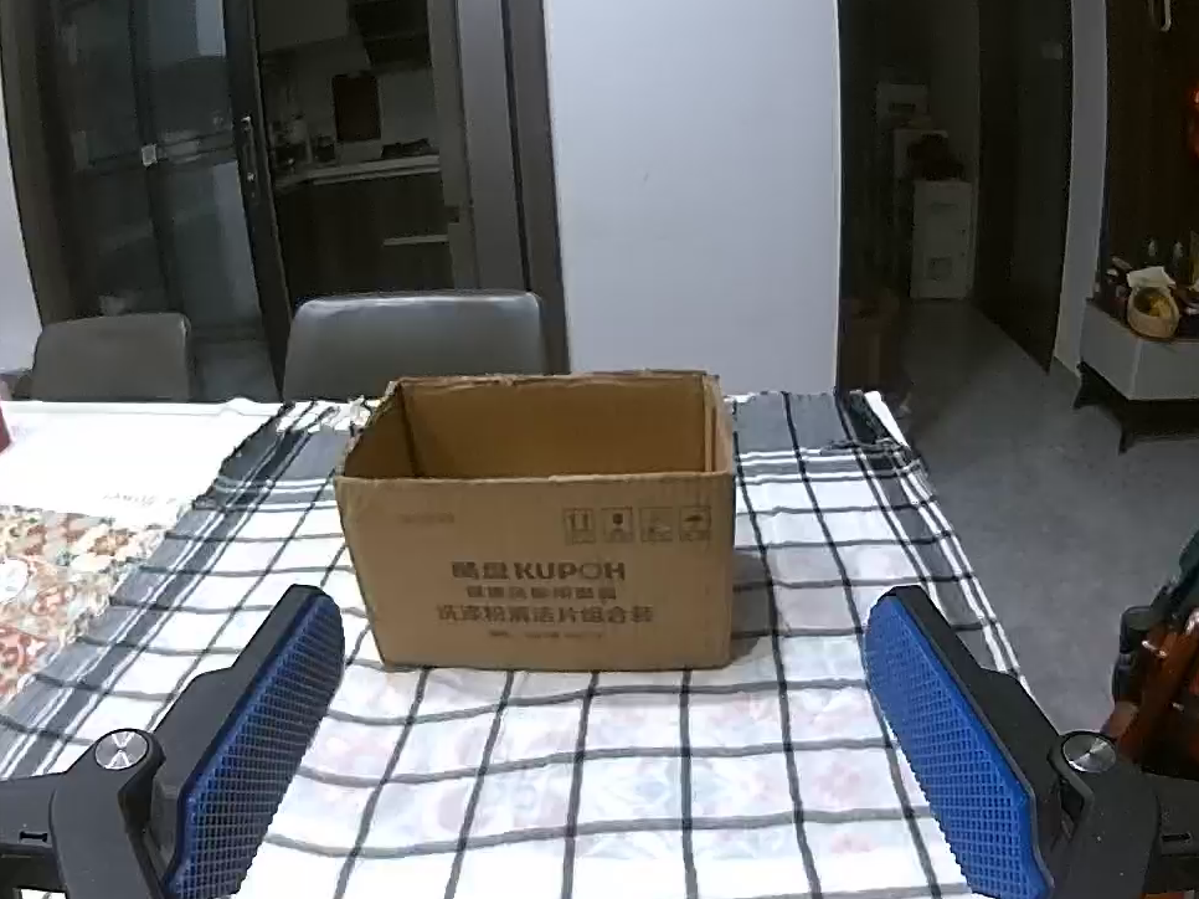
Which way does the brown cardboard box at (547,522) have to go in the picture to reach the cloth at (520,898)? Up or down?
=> Down
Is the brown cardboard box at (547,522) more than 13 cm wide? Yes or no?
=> Yes
